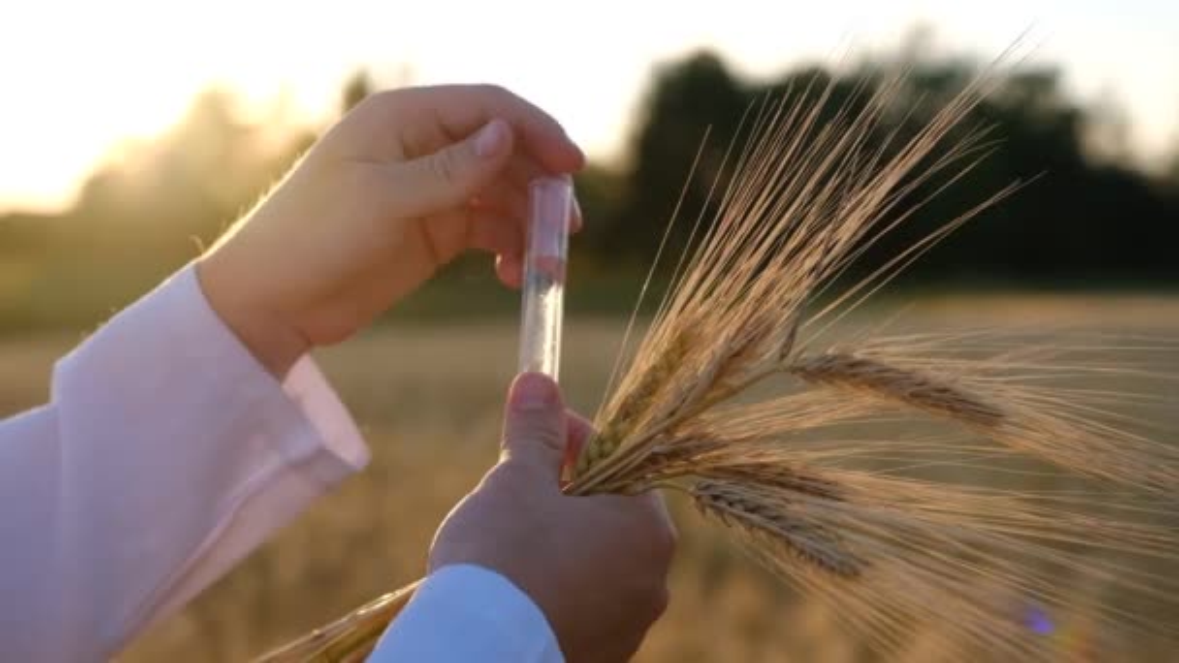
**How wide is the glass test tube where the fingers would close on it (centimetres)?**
1.6

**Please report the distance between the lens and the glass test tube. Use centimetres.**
90.8

